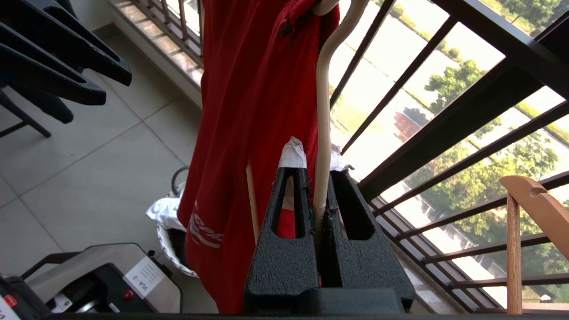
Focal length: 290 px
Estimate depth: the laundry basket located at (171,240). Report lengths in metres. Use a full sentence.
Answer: Seen from the camera, the laundry basket located at (171,240) lies at a depth of 0.97 m.
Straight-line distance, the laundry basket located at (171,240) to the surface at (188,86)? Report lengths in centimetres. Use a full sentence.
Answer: As the crow flies, the laundry basket located at (171,240) to the surface at (188,86) is 72 cm.
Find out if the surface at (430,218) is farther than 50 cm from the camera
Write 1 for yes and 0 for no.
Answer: 1
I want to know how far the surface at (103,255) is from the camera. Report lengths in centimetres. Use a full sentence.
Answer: From the viewpoint of this photo, the surface at (103,255) is 94 cm away.
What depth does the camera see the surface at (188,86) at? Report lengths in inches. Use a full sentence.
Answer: The surface at (188,86) is at a depth of 52 in.
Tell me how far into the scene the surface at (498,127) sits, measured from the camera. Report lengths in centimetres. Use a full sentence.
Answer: From the viewpoint of this photo, the surface at (498,127) is 62 cm away.
